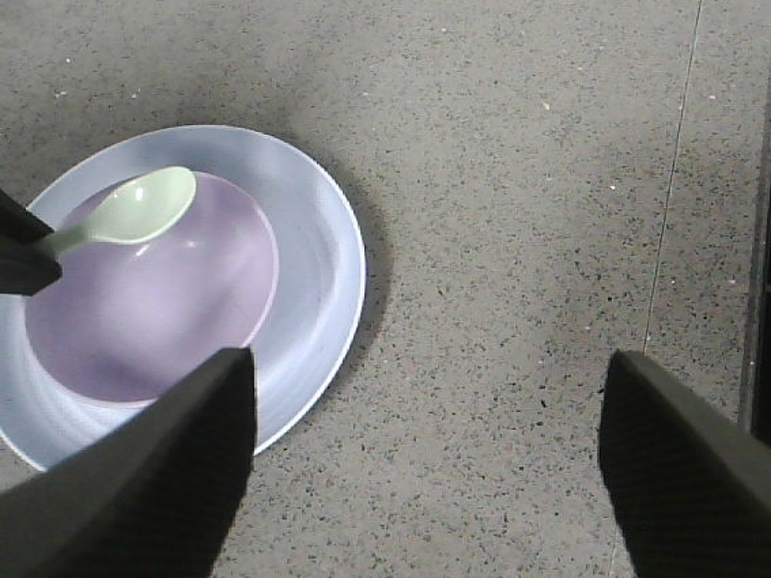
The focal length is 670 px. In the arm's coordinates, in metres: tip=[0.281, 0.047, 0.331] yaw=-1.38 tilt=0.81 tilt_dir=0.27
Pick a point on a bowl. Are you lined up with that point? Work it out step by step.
Bowl: at (133, 316)
Spot straight below the gripper: (460, 493)
Gap right in the picture ≈ -0.190 m
Gap up in the picture ≈ 0.095 m
Picture right, in the arm's axes = (cos(yaw), sin(yaw)) = (cos(-1.38), sin(-1.38)) = (0.190, -0.982)
Picture up, in the arm's axes = (-sin(yaw), cos(yaw)) = (0.982, 0.190)
Move = gap right * picture right + gap up * picture up = -0.190 * (0.190, -0.982) + 0.095 * (0.982, 0.190) = (0.057, 0.205) m
New position = tip + move = (0.281, 0.047) + (0.057, 0.205) = (0.338, 0.252) m
Distance to move = sqrt(0.057^2 + 0.205^2) = 0.213 m
Lined up (within 0.02 m)? 0.213 >= 0.02, so no
